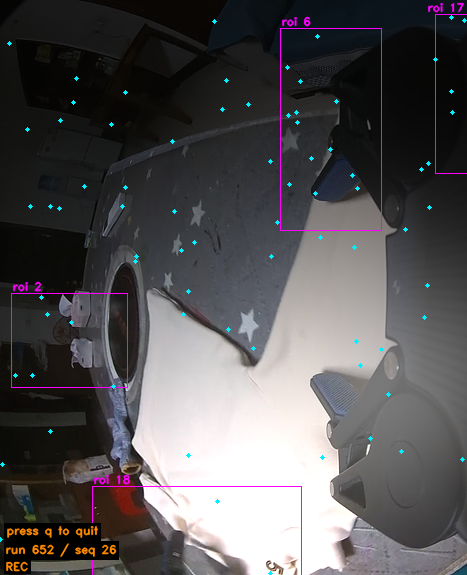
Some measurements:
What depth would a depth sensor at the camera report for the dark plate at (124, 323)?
The camera is 47.0 centimeters from the dark plate at (124, 323).
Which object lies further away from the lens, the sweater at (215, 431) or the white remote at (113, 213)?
the white remote
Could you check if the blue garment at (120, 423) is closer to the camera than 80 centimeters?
yes
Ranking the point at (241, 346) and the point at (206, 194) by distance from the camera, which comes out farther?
I'd go with the point at (206, 194).
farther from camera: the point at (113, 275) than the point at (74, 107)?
no
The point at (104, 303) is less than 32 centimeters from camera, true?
no
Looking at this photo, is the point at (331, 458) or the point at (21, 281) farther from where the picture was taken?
the point at (21, 281)
